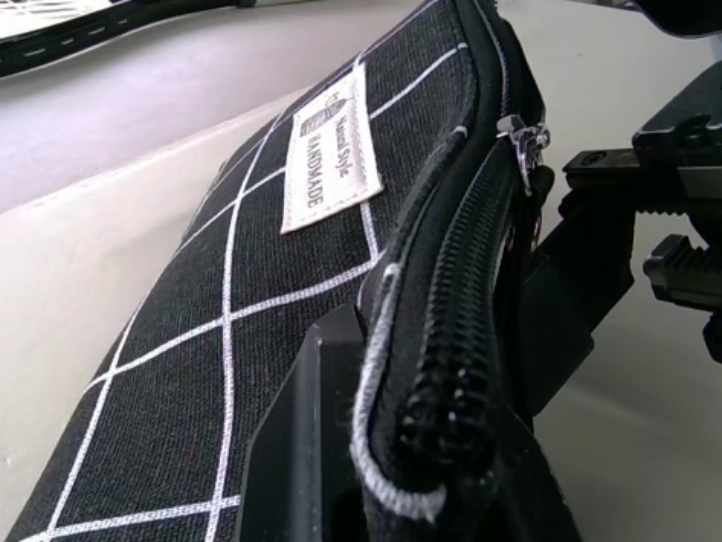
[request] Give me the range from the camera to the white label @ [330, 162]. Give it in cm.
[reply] 13.8
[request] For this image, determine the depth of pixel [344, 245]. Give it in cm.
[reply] 12.0
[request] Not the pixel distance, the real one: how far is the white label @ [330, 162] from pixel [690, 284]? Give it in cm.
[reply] 8.0
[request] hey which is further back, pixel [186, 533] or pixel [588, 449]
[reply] pixel [588, 449]
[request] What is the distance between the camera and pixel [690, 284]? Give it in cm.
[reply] 12.5
